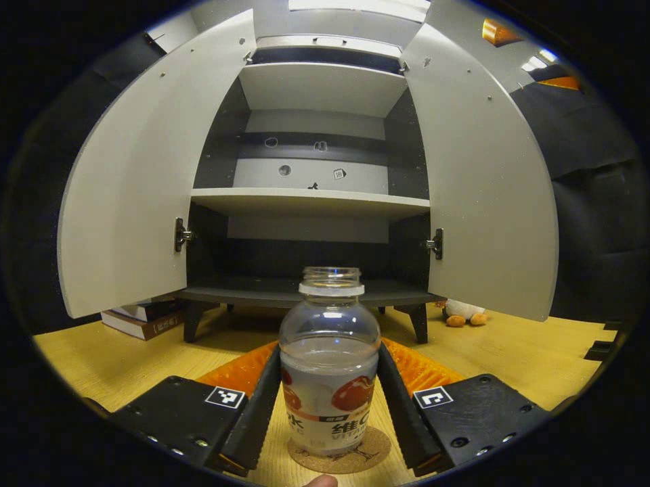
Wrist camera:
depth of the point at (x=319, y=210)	47.0 cm.
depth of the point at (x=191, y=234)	32.5 cm.
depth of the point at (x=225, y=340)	37.8 cm.
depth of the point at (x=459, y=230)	29.8 cm.
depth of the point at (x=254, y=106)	56.5 cm.
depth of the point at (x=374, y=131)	63.3 cm.
